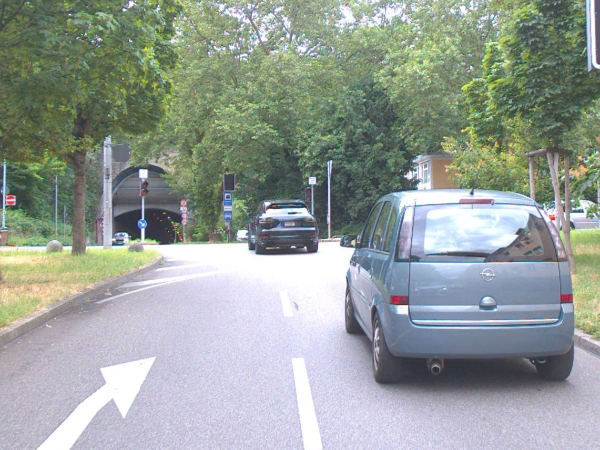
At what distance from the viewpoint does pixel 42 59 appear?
577 inches

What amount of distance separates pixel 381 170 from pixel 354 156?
1.82 metres

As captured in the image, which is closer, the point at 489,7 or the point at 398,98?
the point at 489,7

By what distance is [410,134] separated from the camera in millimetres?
48102

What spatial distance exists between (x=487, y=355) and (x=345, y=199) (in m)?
43.6

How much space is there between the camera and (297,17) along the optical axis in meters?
52.8

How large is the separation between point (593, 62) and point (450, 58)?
34.8 metres

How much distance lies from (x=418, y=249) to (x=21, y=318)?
223 inches

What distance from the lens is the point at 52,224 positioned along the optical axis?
2879 inches

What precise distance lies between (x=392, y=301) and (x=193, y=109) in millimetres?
51955

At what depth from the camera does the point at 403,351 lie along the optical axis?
6.37m

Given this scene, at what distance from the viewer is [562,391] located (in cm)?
669

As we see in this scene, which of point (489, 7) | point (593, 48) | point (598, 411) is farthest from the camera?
point (489, 7)

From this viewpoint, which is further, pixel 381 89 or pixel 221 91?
pixel 221 91

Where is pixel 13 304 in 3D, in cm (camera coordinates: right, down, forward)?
(-381, 100, 1156)

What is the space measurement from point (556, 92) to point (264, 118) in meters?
35.8

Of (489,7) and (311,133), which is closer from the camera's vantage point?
(489,7)

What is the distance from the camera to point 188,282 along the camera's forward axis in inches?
654

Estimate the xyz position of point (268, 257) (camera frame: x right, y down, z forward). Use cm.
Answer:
(-93, 91, 2524)

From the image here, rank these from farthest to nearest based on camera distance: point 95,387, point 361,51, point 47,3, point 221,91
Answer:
point 221,91 → point 361,51 → point 47,3 → point 95,387

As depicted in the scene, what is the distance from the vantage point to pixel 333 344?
29.8 feet

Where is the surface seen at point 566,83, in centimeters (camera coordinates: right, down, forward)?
(474, -239, 1483)

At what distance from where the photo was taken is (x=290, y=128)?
50018 millimetres
